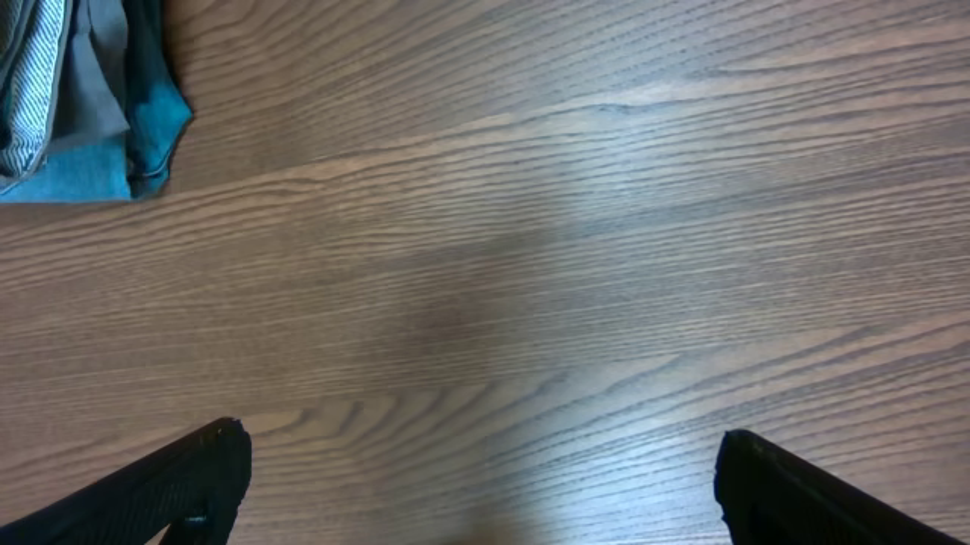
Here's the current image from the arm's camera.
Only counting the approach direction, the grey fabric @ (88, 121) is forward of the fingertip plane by 0.197 metres.
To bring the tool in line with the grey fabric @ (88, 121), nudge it left.
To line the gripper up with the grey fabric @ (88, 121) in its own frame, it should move 0.211 metres left and 0.031 metres up.
